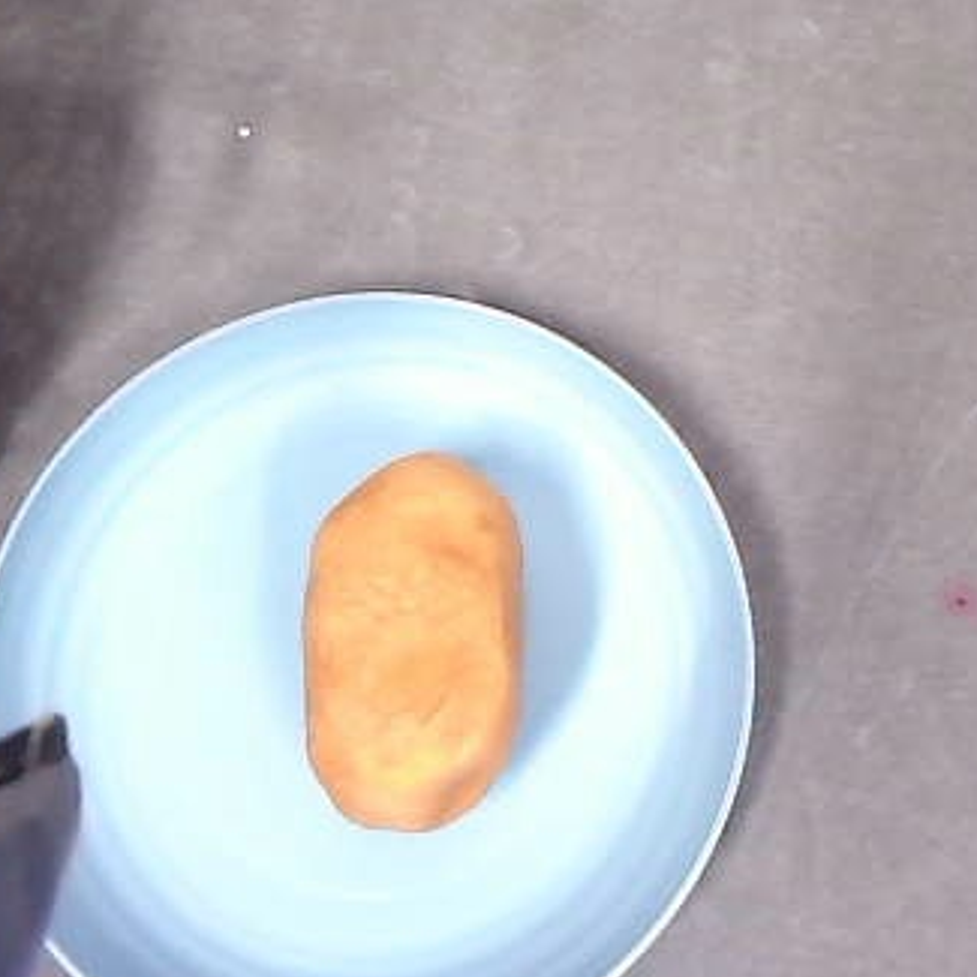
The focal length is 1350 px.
* **depth at the potato located at 410,629 (mm):** 311
* **fingertip line-up move for the plate located at 278,939 (mm):** 70 to the left, then 156 down
* **left/right shift for the potato located at 410,629 (mm):** 34 to the left
* **the plate located at 278,939 depth from viewpoint (mm):** 342
